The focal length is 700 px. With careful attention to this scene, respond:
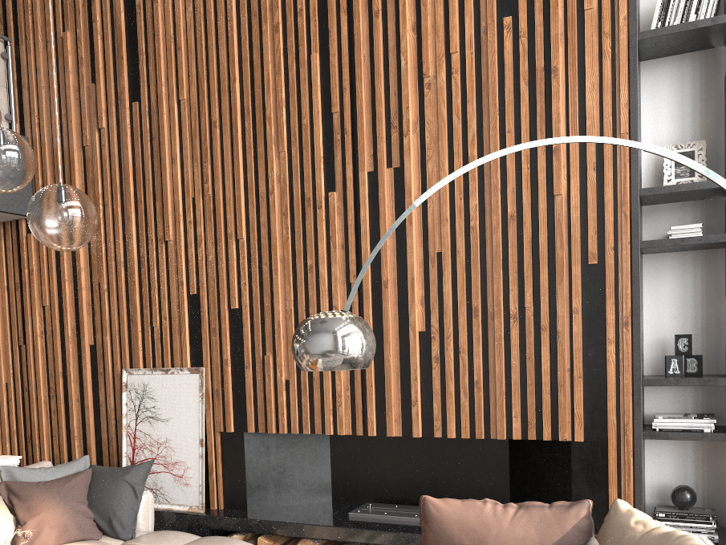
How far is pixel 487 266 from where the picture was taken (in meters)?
4.06

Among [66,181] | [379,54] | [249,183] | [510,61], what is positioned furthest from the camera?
[66,181]

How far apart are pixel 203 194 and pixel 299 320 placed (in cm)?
114

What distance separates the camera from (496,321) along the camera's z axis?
13.1ft

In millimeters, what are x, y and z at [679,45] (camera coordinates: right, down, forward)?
(1717, -1211, 4094)

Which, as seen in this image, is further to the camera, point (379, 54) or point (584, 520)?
point (379, 54)

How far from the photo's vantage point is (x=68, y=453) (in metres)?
5.28

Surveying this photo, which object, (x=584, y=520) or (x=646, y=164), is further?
(x=646, y=164)

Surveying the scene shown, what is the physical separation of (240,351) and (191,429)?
65 centimetres

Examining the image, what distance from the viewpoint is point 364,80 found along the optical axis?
176 inches

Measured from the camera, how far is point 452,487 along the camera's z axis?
177 inches

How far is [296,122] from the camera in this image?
4.62m

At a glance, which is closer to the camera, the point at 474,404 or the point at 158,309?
the point at 474,404

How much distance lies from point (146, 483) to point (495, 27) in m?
3.69

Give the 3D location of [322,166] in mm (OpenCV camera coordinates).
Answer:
(-257, -647, 4521)

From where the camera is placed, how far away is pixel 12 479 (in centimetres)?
442

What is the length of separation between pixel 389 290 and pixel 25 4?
3.70m

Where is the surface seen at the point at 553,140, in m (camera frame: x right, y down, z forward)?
(0.71, -0.48, 2.74)

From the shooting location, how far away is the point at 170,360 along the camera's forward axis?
4924mm

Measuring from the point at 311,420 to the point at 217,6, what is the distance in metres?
2.77

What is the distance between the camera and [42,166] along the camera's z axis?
5.48 metres

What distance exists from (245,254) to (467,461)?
200 cm

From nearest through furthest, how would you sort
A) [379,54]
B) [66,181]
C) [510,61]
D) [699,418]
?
[699,418]
[510,61]
[379,54]
[66,181]
